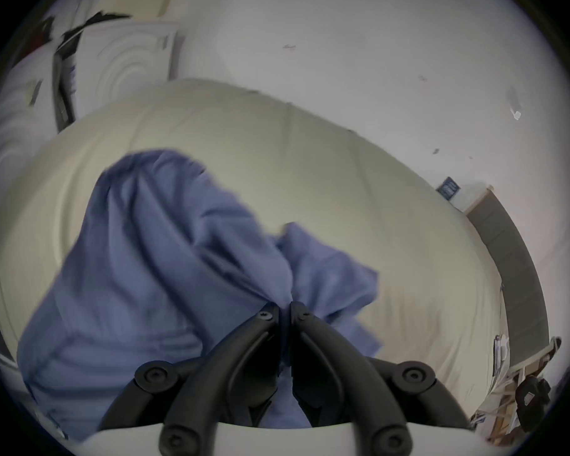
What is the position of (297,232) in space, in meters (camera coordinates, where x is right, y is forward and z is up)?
(0.015, 0.213, -0.006)

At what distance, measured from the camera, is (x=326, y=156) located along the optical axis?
1.362 ft

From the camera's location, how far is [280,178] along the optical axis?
28.9cm

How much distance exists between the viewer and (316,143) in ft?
1.475

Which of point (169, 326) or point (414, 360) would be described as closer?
point (169, 326)

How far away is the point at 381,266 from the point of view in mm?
247

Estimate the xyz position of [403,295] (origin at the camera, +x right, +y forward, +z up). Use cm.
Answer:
(18.7, 22.7, -10.7)

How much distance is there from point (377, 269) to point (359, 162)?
371 millimetres

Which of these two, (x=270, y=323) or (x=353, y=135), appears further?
(x=353, y=135)

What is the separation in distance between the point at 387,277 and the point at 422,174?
3.349ft

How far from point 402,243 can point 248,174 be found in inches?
12.47

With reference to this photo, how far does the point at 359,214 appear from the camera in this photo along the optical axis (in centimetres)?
30.7

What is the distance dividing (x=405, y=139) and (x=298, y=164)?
32.79 inches

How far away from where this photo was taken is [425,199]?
1.856ft

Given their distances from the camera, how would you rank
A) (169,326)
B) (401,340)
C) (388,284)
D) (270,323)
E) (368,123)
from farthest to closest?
1. (368,123)
2. (388,284)
3. (401,340)
4. (169,326)
5. (270,323)

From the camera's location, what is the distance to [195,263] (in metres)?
0.143

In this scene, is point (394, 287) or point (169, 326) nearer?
point (169, 326)

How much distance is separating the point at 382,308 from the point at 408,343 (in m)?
0.074

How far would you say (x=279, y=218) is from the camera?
23.5 centimetres

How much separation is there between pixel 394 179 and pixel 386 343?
1.745 ft

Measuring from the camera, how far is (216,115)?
1.228 feet

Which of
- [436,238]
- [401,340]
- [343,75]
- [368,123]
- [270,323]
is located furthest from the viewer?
[368,123]

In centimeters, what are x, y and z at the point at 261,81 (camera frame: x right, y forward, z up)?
(-11.9, 68.6, 73.3)
